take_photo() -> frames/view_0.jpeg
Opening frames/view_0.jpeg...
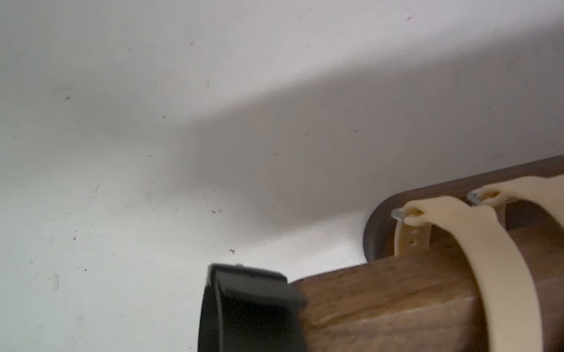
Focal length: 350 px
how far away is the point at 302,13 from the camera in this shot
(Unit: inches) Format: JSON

{"value_in": 6.8}

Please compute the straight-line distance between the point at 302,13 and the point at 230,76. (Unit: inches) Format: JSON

{"value_in": 1.7}

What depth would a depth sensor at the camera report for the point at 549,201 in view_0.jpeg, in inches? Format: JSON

{"value_in": 4.6}

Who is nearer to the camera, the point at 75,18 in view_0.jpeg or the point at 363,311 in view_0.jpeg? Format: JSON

{"value": "point at 363,311 in view_0.jpeg"}

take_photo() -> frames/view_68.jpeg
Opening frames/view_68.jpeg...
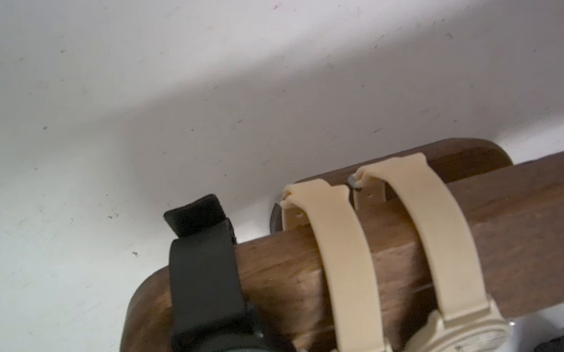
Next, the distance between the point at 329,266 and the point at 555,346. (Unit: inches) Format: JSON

{"value_in": 8.0}

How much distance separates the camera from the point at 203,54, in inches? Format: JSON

{"value_in": 6.8}

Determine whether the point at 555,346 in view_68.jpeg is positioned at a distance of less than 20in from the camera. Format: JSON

{"value": true}

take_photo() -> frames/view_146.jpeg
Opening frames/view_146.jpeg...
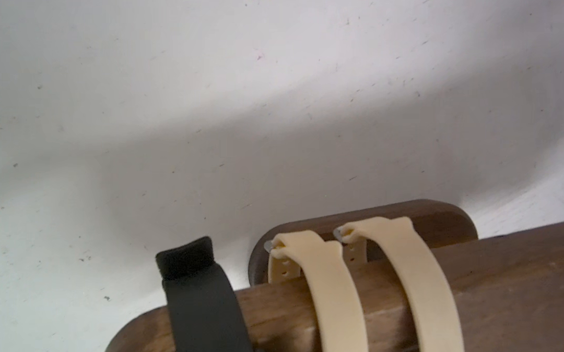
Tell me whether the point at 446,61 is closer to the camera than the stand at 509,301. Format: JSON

{"value": false}

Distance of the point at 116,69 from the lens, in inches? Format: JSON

{"value_in": 6.3}

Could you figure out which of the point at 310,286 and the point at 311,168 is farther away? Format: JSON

{"value": "point at 311,168"}

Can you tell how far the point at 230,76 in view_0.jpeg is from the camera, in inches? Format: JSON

{"value_in": 6.8}

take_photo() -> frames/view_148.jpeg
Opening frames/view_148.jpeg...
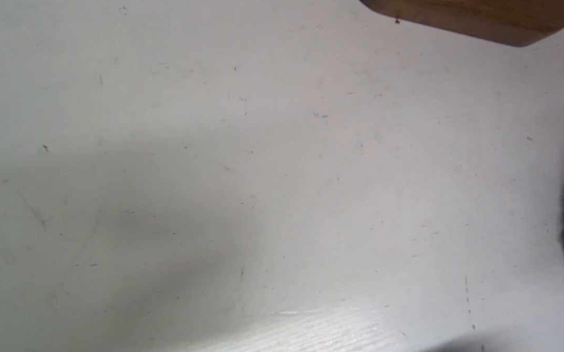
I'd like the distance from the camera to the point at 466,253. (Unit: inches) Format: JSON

{"value_in": 7.6}

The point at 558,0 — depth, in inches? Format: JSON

{"value_in": 8.0}

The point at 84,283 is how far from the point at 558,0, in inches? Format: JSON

{"value_in": 10.5}

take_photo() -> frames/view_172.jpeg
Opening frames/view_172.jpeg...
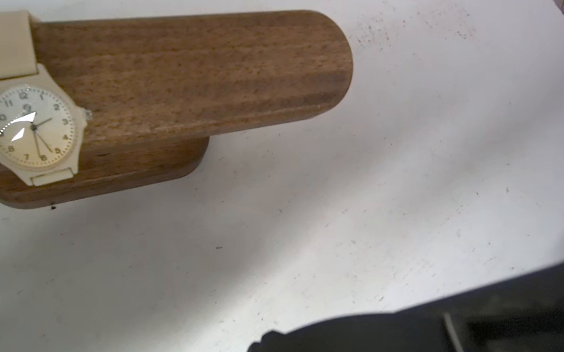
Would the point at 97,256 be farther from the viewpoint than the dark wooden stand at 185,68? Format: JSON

{"value": true}

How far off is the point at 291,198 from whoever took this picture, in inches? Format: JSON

{"value_in": 9.7}

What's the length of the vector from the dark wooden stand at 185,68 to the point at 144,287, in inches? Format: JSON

{"value_in": 4.6}

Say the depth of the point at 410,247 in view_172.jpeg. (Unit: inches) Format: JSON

{"value_in": 10.8}

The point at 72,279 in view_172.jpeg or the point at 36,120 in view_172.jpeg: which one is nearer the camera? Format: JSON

{"value": "point at 36,120 in view_172.jpeg"}

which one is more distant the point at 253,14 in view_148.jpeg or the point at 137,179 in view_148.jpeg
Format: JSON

{"value": "point at 253,14 in view_148.jpeg"}

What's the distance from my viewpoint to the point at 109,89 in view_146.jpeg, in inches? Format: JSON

{"value_in": 6.3}

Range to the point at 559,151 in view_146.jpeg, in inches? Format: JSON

{"value_in": 9.4}

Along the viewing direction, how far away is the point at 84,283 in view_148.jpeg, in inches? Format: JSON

{"value_in": 5.3}

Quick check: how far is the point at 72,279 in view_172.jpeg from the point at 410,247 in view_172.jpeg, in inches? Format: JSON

{"value_in": 9.1}

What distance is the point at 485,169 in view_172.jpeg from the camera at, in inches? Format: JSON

{"value_in": 13.0}

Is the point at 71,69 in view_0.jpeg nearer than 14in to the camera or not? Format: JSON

{"value": true}

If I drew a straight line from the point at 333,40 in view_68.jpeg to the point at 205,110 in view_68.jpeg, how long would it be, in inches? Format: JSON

{"value_in": 2.8}

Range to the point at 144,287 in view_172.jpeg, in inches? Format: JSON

{"value_in": 7.6}

